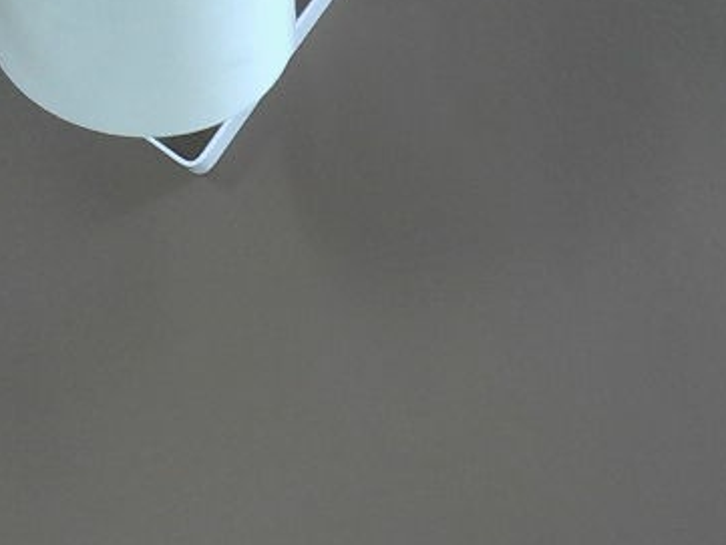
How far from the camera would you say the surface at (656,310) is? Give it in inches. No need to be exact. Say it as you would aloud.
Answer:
Twelve inches.
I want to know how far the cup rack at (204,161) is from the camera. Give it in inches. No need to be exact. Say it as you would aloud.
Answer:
Twelve inches.
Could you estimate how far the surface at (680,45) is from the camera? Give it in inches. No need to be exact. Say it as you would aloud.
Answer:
Twelve inches.
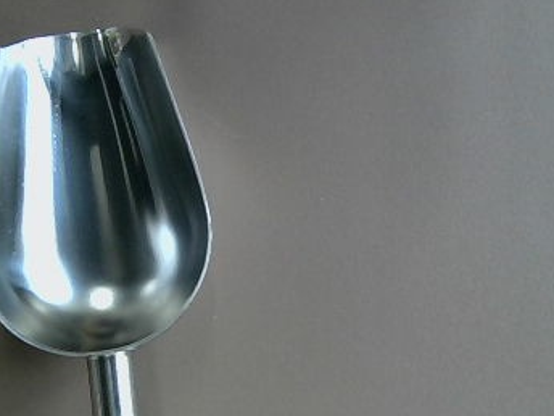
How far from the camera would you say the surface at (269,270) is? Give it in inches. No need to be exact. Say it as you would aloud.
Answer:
Thirteen inches.
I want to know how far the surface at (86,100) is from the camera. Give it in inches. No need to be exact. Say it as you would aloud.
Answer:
Thirteen inches.
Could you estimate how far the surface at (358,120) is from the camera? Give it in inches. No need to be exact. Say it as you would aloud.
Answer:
Fourteen inches.
